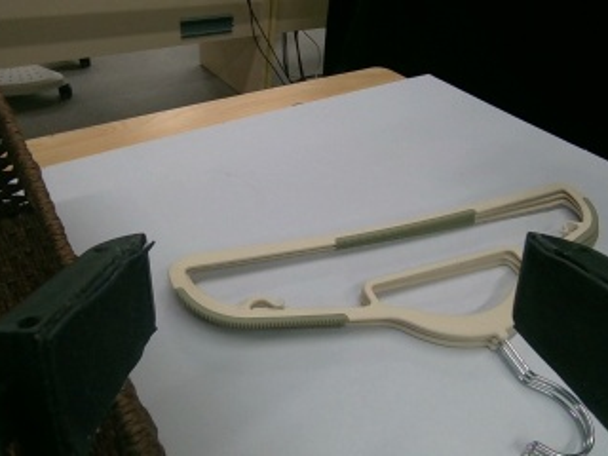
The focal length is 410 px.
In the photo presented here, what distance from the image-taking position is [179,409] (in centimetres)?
23.6

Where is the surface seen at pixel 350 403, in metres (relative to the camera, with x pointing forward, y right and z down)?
(0.253, 0.028, 0.108)

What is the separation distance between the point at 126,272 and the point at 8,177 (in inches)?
12.25

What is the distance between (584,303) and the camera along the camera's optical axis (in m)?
0.08

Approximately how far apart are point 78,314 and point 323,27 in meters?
1.90

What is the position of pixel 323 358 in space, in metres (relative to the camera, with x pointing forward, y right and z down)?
(0.275, 0.013, 0.087)

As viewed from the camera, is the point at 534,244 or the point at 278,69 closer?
the point at 534,244

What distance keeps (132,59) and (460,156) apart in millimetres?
2006

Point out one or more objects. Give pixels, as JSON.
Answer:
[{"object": "hangers", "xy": [401, 228]}]

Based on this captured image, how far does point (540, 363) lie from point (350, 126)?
1.123ft

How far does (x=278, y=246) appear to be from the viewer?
344 millimetres

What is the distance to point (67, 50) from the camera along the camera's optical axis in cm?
124.7

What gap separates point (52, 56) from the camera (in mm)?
1233

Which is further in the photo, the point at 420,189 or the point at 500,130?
the point at 500,130

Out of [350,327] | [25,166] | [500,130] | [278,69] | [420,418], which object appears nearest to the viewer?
[25,166]

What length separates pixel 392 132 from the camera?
1.737 feet

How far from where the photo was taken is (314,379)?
263 mm

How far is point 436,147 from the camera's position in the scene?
1.688ft
